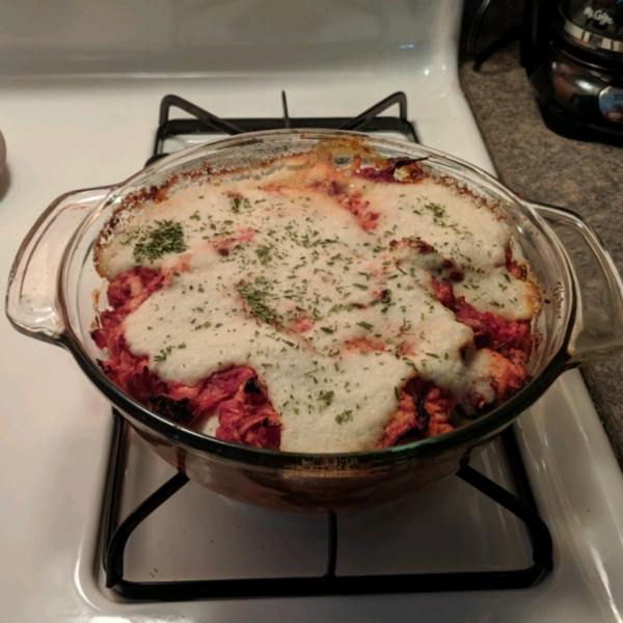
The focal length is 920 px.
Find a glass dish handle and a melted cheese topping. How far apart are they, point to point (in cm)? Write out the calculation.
Glass dish handle: pixel (46, 266), depth ≈ 43.5 cm
Melted cheese topping: pixel (322, 295), depth ≈ 43.1 cm
Gap across the image ≈ 13.1 cm
Depth gap = 43.5 − 43.1 = 0.4 cm
Distance = √(gap across the image² + depth gap²) = √(13.1² + 0.4²) = 13.1 cm
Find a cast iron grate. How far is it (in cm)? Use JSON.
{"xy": [329, 578], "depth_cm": 40.3}
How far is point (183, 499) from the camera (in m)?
0.44
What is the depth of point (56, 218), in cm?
45.8
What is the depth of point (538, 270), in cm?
47.0
